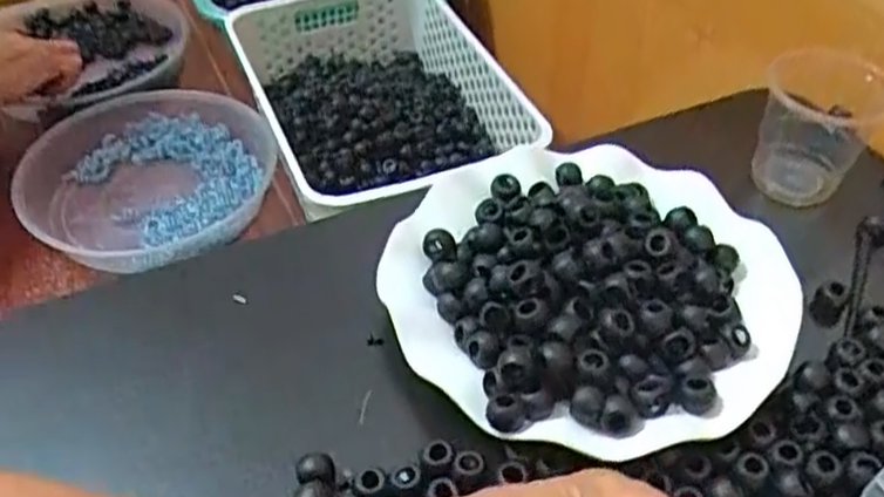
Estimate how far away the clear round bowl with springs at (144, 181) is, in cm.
78.1
